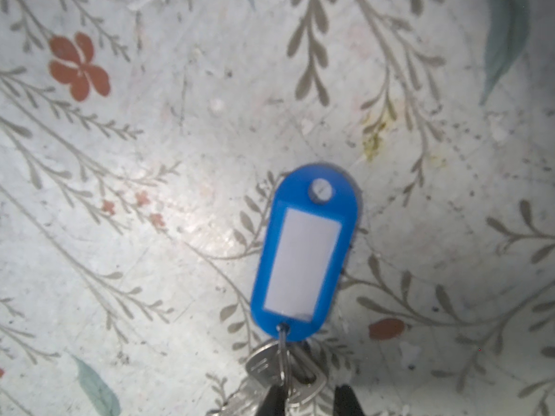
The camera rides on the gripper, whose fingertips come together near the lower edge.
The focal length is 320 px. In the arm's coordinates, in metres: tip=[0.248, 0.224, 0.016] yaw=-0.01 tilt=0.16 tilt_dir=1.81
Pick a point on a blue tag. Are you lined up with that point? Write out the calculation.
Blue tag: pixel (305, 252)
Where the gripper would land: (307, 382)
Error right in the picture ≈ -0.001 m
Error up in the picture ≈ 0.044 m
Picture right, in the arm's axes = (cos(yaw), sin(yaw)) = (cos(-0.01), sin(-0.01)) = (1.000, -0.010)
Picture up, in the arm's axes = (-sin(yaw), cos(yaw)) = (0.010, 1.000)
Move = error right · picture right + error up · picture up = -0.001 · (1.000, -0.010) + 0.044 · (0.010, 1.000) = (-0.001, 0.044) m
New position = tip + move = (0.248, 0.224) + (-0.001, 0.044) = (0.247, 0.268) m
Distance to move = √((-0.001)² + 0.044²) = 0.044 m
Lined up (within 0.02 m)? 0.044 ≥ 0.02, so no
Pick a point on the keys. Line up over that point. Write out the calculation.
Keys: pixel (235, 405)
Where the gripper would land: (307, 382)
Error right in the picture ≈ -0.025 m
Error up in the picture ≈ -0.010 m
Picture right, in the arm's axes = (cos(yaw), sin(yaw)) = (cos(-0.01), sin(-0.01)) = (1.000, -0.010)
Picture up, in the arm's axes = (-sin(yaw), cos(yaw)) = (0.010, 1.000)
Move = error right · picture right + error up · picture up = -0.025 · (1.000, -0.010) + (-0.010) · (0.010, 1.000) = (-0.025, -0.010) m
New position = tip + move = (0.248, 0.224) + (-0.025, -0.010) = (0.223, 0.214) m
Distance to move = √((-0.025)² + (-0.010)²) = 0.027 m
Lined up to begin with (within 0.02 m)? 0.027 ≥ 0.02, so no
